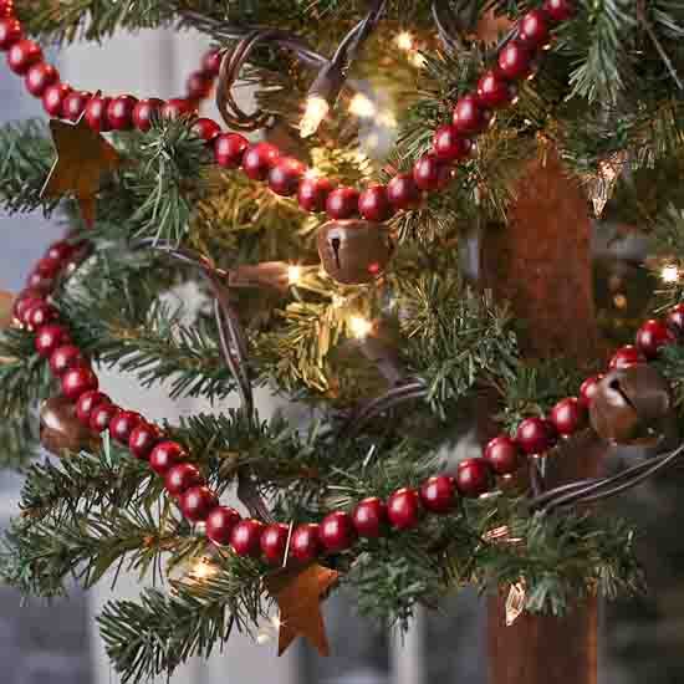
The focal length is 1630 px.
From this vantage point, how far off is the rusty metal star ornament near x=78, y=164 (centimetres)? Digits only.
62.5
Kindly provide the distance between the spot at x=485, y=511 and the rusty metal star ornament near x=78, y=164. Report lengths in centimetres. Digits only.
20.4
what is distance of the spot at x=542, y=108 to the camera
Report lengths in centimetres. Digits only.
58.5
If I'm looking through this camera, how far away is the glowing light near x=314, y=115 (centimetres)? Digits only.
58.7
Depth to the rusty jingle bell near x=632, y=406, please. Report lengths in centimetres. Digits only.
54.3
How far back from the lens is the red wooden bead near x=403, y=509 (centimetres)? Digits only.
57.0
